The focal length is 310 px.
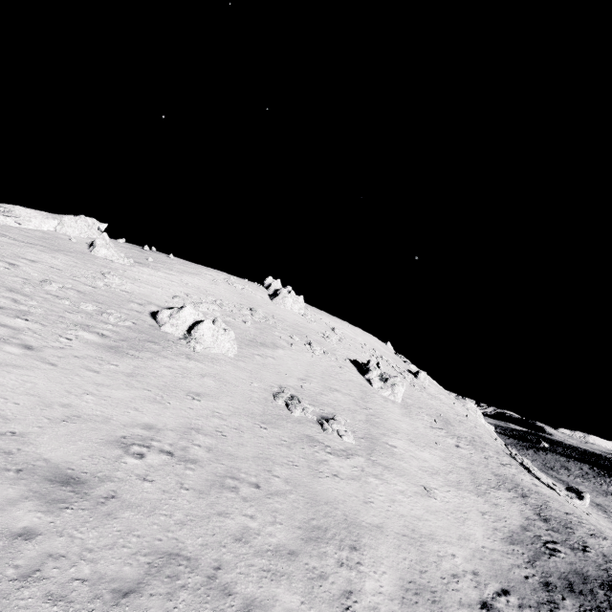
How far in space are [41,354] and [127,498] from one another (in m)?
10.1

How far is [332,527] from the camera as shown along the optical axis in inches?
535

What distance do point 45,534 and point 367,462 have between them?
17642 millimetres

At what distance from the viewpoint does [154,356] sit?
819 inches

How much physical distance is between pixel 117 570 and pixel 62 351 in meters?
12.7

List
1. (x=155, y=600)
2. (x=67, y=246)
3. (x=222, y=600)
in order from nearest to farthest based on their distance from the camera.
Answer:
(x=155, y=600) < (x=222, y=600) < (x=67, y=246)

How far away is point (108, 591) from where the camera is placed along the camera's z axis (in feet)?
25.1

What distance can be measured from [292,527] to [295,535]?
0.38 m

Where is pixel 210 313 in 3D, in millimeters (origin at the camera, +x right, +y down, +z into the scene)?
(-10795, 814, 34719)

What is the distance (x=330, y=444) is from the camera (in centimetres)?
2080

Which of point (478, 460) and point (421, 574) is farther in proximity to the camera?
point (478, 460)

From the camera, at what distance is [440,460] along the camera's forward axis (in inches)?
1089

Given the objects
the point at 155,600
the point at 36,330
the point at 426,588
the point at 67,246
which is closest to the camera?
the point at 155,600

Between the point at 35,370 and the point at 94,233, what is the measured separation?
125 ft

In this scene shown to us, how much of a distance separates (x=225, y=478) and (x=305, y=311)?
4533 centimetres

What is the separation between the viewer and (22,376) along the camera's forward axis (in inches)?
536

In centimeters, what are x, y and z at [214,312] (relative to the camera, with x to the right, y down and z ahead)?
(-1045, 71, 3500)

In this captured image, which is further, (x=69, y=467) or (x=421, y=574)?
(x=421, y=574)

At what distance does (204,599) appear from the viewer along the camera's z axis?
8.48 meters

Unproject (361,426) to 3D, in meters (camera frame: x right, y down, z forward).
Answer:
(4.80, 10.37, 26.23)

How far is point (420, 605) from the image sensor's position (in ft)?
38.3

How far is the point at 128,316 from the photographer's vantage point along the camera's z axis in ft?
81.6

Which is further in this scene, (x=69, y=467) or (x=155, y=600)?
(x=69, y=467)
